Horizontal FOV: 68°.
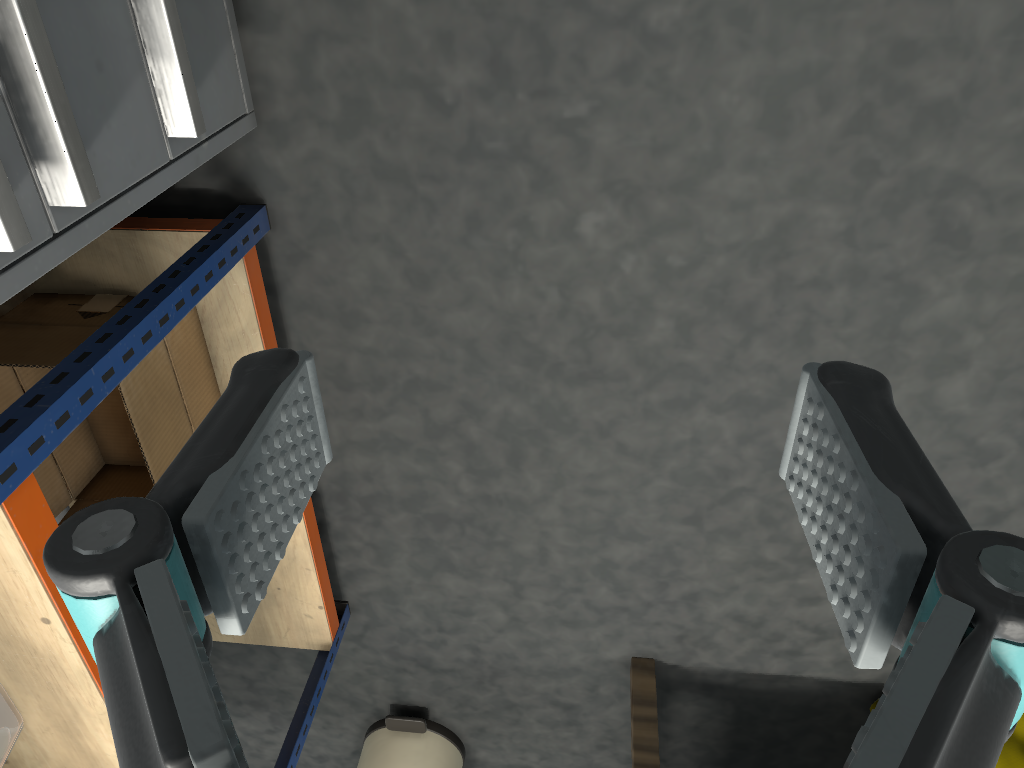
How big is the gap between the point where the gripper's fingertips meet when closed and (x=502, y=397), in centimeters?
111.5

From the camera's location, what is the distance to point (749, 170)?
1.00m

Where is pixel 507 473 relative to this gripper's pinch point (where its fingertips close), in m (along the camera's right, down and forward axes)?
(-0.015, 0.151, 1.204)

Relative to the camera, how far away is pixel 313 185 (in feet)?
3.55

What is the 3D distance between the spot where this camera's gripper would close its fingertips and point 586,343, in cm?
104.7

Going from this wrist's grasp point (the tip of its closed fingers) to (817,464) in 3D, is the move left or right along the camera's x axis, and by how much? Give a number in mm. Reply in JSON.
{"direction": "right", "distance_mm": 42}

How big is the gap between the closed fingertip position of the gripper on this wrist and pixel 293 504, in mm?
47

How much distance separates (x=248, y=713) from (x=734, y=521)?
1296mm

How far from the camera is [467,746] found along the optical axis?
1.83m

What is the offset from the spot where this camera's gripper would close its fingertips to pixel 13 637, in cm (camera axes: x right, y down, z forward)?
(-49.4, 24.0, 60.5)

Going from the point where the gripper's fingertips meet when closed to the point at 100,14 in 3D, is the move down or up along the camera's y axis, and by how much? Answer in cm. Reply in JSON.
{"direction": "up", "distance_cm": 35.3}

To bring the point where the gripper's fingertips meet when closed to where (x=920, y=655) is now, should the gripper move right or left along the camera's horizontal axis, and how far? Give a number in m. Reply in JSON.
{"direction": "right", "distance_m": 0.036}

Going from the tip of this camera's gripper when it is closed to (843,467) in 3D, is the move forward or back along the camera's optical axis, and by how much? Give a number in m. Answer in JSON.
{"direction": "back", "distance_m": 0.025}

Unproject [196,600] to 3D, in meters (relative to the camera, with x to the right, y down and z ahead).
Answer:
(-0.045, 0.031, 0.108)

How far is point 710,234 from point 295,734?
3.688ft

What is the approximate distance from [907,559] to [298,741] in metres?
1.45

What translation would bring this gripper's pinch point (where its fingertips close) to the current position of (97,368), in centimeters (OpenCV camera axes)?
(-41.4, -2.3, 61.0)

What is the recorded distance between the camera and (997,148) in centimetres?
95.1

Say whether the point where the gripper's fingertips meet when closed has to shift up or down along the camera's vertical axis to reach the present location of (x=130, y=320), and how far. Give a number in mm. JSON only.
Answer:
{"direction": "up", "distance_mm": 76}

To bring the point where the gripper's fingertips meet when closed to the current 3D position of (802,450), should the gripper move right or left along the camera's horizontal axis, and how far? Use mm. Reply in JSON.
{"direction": "right", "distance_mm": 43}
